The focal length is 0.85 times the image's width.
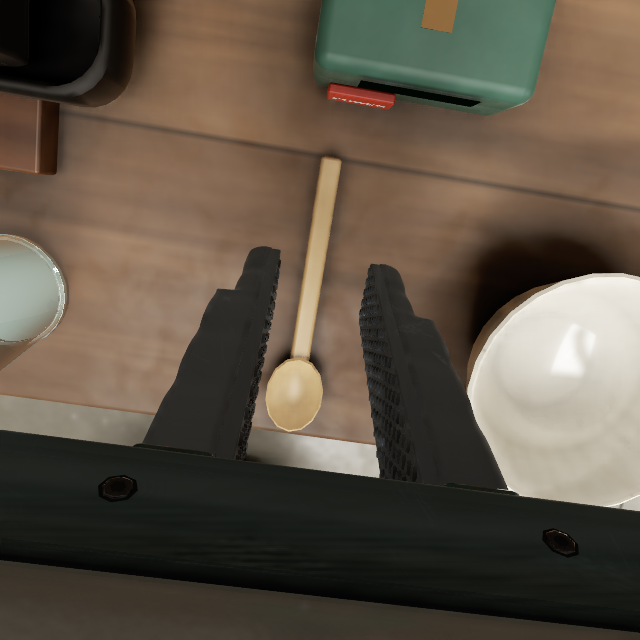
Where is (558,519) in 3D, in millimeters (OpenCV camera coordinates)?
(34, 28, 78)

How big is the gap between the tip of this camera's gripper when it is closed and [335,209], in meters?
0.080

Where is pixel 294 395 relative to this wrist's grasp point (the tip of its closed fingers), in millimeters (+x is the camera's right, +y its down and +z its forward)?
(-14, 54, 89)

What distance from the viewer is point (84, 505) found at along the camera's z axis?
67mm

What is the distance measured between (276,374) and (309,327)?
0.099 ft

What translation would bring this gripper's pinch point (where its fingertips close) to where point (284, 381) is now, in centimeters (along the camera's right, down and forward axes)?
(-1.9, 4.6, 8.6)

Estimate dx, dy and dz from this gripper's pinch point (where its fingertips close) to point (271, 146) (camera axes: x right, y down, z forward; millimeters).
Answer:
(-24, -71, 60)

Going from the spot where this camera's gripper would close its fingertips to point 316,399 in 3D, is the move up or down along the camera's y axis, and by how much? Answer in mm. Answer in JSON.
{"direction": "down", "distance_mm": 55}

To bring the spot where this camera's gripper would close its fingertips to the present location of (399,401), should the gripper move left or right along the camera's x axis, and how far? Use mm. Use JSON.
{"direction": "right", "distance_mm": 18}

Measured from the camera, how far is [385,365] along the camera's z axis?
0.474 ft

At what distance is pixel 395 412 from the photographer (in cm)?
12.3

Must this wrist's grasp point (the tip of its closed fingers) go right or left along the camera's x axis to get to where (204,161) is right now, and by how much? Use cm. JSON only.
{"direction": "left", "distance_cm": 5.7}

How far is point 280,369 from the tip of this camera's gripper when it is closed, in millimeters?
90

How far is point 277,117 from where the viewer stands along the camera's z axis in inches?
10.41

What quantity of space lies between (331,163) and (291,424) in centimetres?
13.6

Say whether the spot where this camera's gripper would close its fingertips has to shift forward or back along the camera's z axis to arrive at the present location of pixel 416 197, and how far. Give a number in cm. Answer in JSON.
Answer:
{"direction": "forward", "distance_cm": 6.7}

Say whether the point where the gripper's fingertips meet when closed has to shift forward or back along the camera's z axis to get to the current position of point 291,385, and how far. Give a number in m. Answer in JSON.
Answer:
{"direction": "forward", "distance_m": 0.088}

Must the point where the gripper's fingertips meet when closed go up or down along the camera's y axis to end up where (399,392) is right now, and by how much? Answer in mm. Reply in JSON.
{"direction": "down", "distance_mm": 29}

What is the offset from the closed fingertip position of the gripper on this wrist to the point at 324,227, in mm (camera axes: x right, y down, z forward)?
(2, -32, 63)
